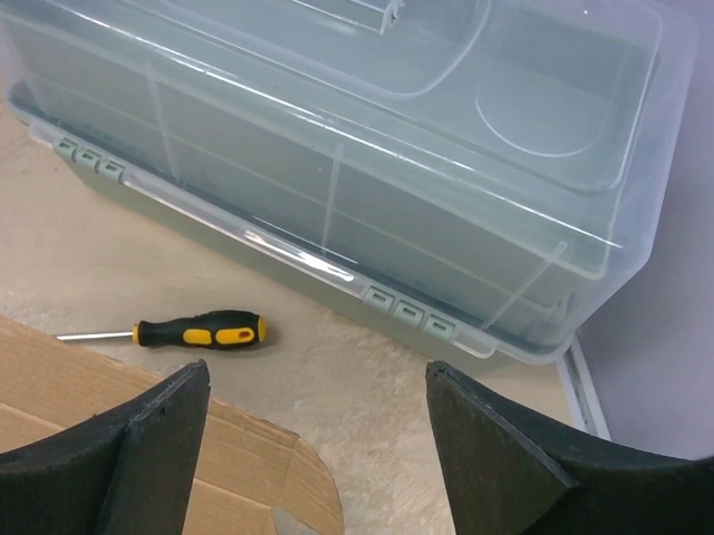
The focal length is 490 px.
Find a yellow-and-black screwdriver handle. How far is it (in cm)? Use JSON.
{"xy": [222, 329], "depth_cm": 37.1}
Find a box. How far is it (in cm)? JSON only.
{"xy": [425, 145], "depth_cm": 22.4}
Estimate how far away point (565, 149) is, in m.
0.230
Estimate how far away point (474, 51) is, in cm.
25.8
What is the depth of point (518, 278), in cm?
24.5
